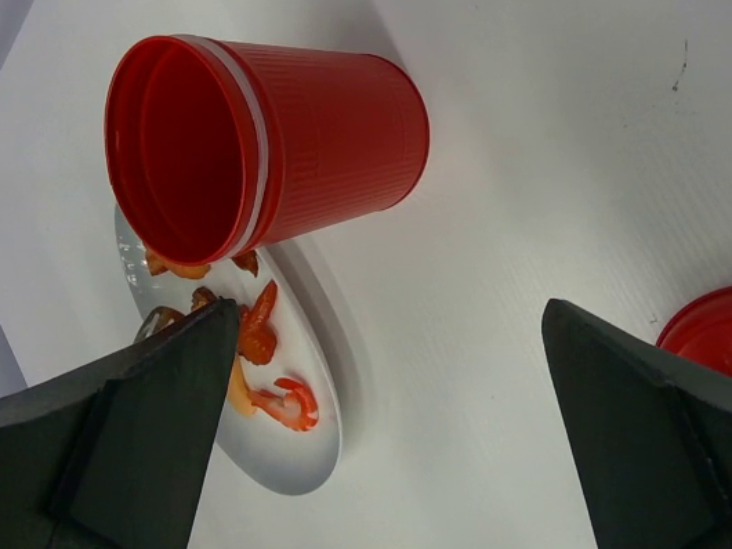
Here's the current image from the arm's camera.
The breadth of the red cup near (243, 147) is about 9.0 cm.
Physically, the red cup near (243, 147) is about 17.7 cm in length.
Measured from the camera, the red cup near (243, 147) is 21.6 cm away.
From the viewpoint of this photo, the white oval plate near (289, 462) is 46.0 cm away.
From the white oval plate near (289, 462) to the red cup near (243, 147) it is 33.5 cm.
